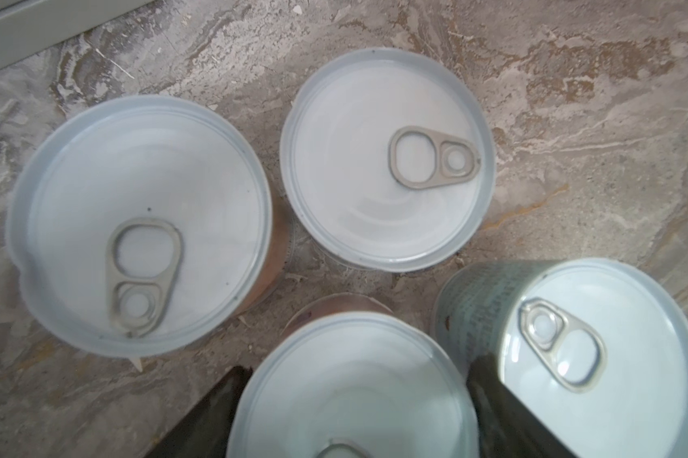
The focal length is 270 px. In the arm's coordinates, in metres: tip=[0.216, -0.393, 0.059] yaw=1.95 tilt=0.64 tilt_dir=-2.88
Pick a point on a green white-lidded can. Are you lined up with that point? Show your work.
Green white-lidded can: pixel (585, 332)
Where the gripper would land if lowered straight down: (344, 344)
Offset right in the picture ≈ 0.080 m
Offset up in the picture ≈ 0.015 m
Picture right, in the arm's axes = (cos(yaw), sin(yaw)) = (cos(1.95), sin(1.95)) = (-0.370, 0.929)
Picture up, in the arm's axes = (-sin(yaw), cos(yaw)) = (-0.929, -0.370)
Move = offset right · picture right + offset up · picture up = 0.080 · (-0.370, 0.929) + 0.015 · (-0.929, -0.370) = (-0.044, 0.069) m
Goal = tip + move = (0.216, -0.393) + (-0.044, 0.069) = (0.172, -0.324) m
Distance to move = √((-0.044)² + 0.069²) = 0.082 m
Lined up (within 0.02 m)? 0.082 ≥ 0.02, so no
